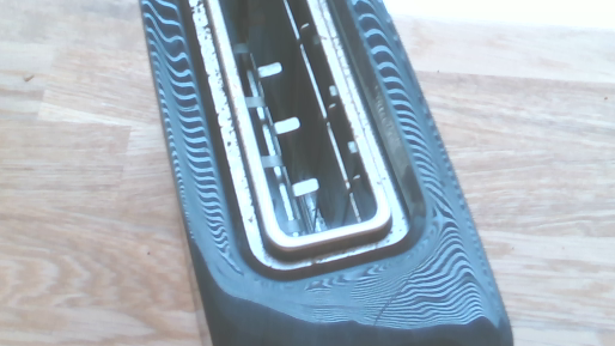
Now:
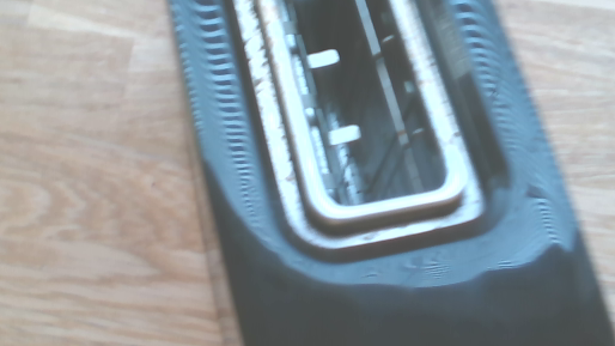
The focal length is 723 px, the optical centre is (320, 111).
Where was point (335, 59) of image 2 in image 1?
[297, 125]
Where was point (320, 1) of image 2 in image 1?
[284, 80]
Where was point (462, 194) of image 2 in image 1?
[390, 223]
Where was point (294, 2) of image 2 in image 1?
[262, 81]
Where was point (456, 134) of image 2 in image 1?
[385, 177]
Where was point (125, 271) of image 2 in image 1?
[125, 331]
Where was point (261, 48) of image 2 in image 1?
[230, 118]
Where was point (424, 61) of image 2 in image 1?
[359, 120]
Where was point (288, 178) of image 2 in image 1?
[251, 219]
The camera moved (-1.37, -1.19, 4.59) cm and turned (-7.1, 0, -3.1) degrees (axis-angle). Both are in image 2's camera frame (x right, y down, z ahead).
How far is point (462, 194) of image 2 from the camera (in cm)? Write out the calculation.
Same point in image 1: (390, 223)
Lens distortion: small
Without the rotation = (390, 223) rotated by (7.1, 0, 3.1) degrees = (386, 136)
Shift in x = 386 − 462 = -76 px
Pixels from centre = 386 − 320 = 66 px
Depth = (focal length × move right − pixels from centre × move ahead) ÷ shift = (723 × (-1.37) − 66 × 4.59) ÷ (-76) = (-990.51 − 302.94) ÷ (-76) = -1293.45 ÷ (-76) = 17.0 cm
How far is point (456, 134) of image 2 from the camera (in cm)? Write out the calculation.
Same point in image 1: (385, 177)
Lens distortion: small
Without the rotation = (385, 177) rotated by (7.1, 0, 3.1) degrees = (384, 91)
Shift in x = 384 − 456 = -72 px
Pixels from centre = 384 − 320 = 64 px
Depth = (focal length × move right − pixels from centre × move ahead) ÷ shift = (723 × (-1.37) − 64 × 4.59) ÷ (-72) = (-990.51 − 293.76) ÷ (-72) = -1284.27 ÷ (-72) = 17.8 cm
